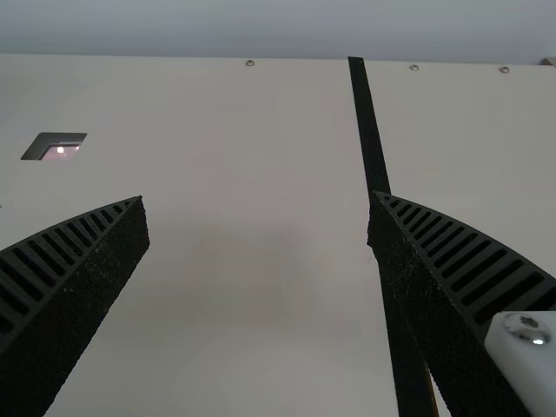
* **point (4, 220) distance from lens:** 34.3 centimetres
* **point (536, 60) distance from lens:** 57.4 centimetres
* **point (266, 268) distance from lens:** 30.7 centimetres
